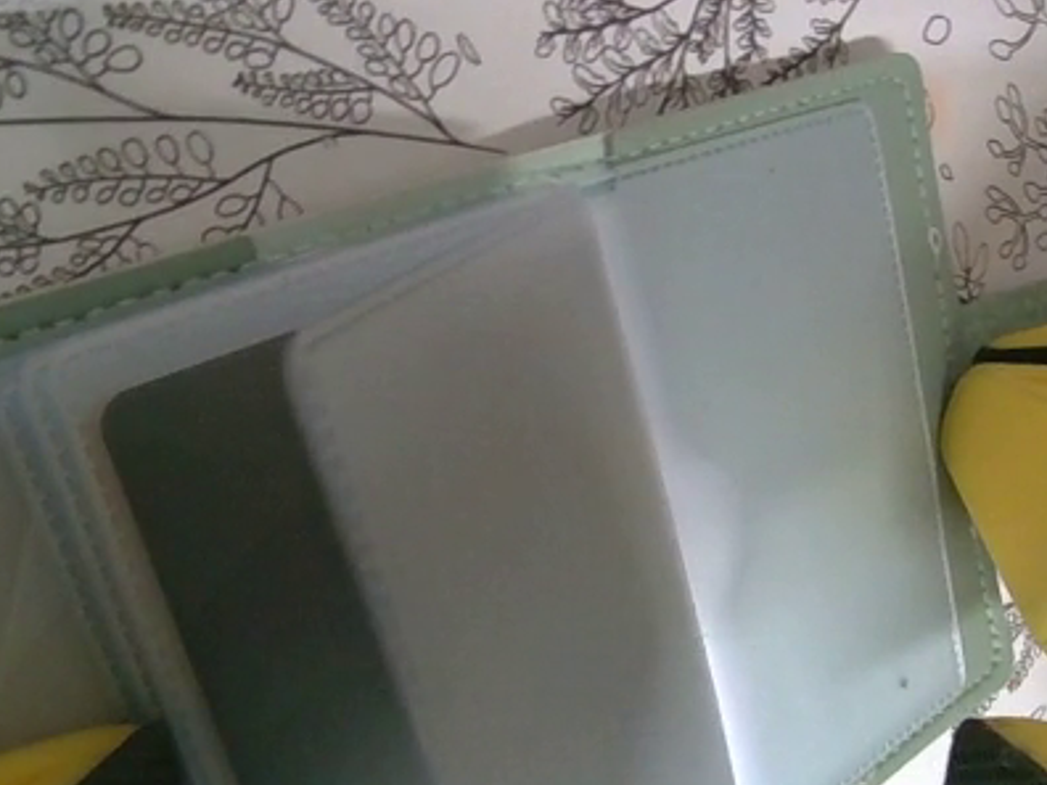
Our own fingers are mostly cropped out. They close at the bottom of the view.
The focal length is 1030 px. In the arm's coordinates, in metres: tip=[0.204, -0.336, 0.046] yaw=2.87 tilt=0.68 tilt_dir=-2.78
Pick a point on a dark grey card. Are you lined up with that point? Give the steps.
Dark grey card: pixel (257, 659)
Where the gripper would land if lowered straight down: (497, 727)
Gap right in the image ≈ -0.023 m
Gap up in the image ≈ 0.010 m
Image right, in the arm's axes = (cos(yaw), sin(yaw)) = (cos(2.87), sin(2.87)) = (-0.963, 0.268)
Image up, in the arm's axes = (-sin(yaw), cos(yaw)) = (-0.268, -0.963)
Move = gap right × image right + gap up × image up = -0.023 × (-0.963, 0.268) + 0.010 × (-0.268, -0.963) = (0.019, -0.016) m
Target = tip + move = (0.204, -0.336) + (0.019, -0.016) = (0.223, -0.352) m
Distance to move = √(0.019² + (-0.016)²) = 0.025 m
Lined up (within 0.02 m)? 0.025 ≥ 0.02, so no
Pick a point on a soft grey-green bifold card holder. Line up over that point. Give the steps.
Soft grey-green bifold card holder: pixel (773, 421)
Where the gripper would land if lowered straight down: (497, 727)
Gap right in the image ≈ 0.052 m
Gap up in the image ≈ 0.026 m
Image right, in the arm's axes = (cos(yaw), sin(yaw)) = (cos(2.87), sin(2.87)) = (-0.963, 0.268)
Image up, in the arm's axes = (-sin(yaw), cos(yaw)) = (-0.268, -0.963)
Move = gap right × image right + gap up × image up = 0.052 × (-0.963, 0.268) + 0.026 × (-0.268, -0.963) = (-0.057, -0.011) m
Target = tip + move = (0.204, -0.336) + (-0.057, -0.011) = (0.147, -0.347) m
Distance to move = √((-0.057)² + (-0.011)²) = 0.058 m
Already lined up (within 0.02 m)? 0.058 ≥ 0.02, so no
